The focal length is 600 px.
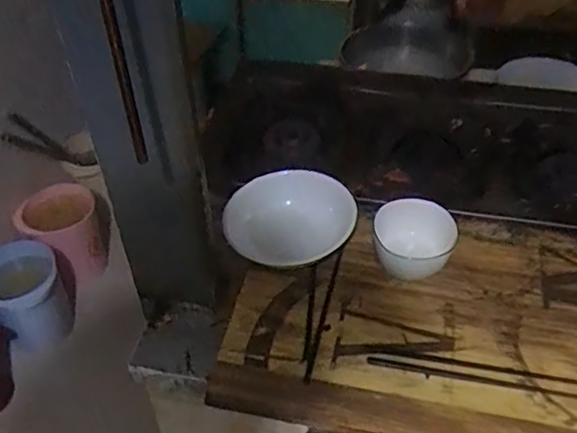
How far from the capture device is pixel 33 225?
1888 mm

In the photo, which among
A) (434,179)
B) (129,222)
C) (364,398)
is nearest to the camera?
(364,398)

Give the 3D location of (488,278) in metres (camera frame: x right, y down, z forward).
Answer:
(0.251, 0.079, 0.755)

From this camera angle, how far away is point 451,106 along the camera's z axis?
955mm

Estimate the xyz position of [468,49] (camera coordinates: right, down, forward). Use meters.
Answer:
(0.398, -0.371, 1.334)

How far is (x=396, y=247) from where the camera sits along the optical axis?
786 millimetres

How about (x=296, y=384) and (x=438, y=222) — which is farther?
(x=438, y=222)

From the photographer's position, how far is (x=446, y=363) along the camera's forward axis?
675mm

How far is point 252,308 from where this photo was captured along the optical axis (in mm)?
731

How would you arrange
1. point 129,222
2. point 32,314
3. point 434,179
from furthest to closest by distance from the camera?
point 32,314 → point 434,179 → point 129,222

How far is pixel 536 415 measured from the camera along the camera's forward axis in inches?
24.72

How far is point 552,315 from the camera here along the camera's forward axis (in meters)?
0.713

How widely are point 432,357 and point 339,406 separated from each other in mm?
123

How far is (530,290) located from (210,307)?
397mm

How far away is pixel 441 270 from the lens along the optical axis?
755 millimetres

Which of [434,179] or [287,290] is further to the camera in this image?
[434,179]

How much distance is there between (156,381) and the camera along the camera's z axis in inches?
27.72

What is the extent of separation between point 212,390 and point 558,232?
49.0cm

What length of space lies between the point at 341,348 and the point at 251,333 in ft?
0.354

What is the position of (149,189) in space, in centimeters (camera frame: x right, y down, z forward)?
(-15.3, -3.0, 66.4)

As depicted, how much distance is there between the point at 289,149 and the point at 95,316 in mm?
1092

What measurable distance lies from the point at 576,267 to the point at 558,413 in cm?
22.0
